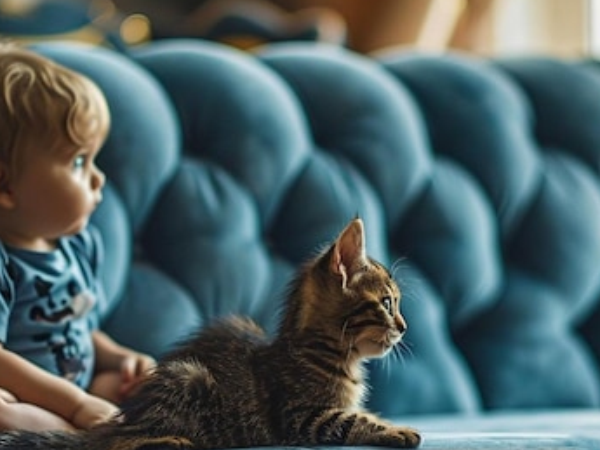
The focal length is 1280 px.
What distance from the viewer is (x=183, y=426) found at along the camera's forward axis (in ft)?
4.41

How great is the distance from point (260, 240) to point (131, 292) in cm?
24

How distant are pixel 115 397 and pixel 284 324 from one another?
333mm

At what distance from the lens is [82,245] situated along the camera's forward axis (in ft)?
5.76

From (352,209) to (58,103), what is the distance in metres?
0.59

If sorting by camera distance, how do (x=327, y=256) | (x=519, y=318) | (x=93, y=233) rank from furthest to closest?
(x=519, y=318) → (x=93, y=233) → (x=327, y=256)

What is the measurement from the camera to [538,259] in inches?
86.0

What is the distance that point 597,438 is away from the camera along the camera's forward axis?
1.46 metres

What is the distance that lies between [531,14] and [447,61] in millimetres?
1881

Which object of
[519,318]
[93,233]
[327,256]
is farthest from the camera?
[519,318]

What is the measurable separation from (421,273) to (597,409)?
0.38 m

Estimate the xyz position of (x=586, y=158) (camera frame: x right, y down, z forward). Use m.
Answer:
(0.52, -0.12, 2.30)

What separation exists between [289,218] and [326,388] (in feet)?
2.08

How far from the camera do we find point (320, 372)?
1.41 metres

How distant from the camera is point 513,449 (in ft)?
4.51

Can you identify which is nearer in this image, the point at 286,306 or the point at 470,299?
the point at 286,306

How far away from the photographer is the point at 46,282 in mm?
1617

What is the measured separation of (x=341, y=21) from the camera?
363cm

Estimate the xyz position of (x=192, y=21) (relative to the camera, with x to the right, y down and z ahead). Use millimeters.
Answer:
(-301, -569, 3611)

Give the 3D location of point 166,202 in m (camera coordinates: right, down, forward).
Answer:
(-0.20, -0.03, 1.93)

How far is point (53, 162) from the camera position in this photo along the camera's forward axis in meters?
1.60

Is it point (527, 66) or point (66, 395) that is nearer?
point (66, 395)

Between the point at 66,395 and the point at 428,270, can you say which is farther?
the point at 428,270
